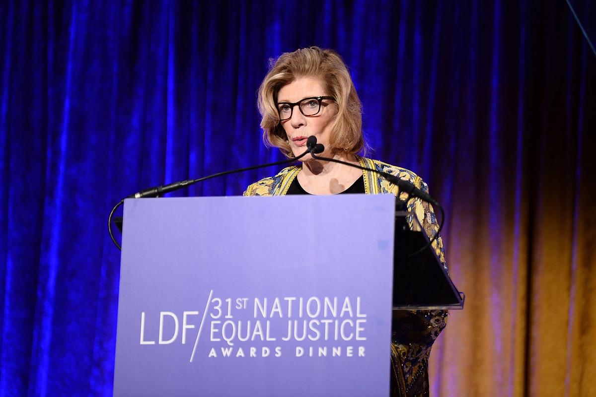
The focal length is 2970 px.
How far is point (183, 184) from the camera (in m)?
5.989
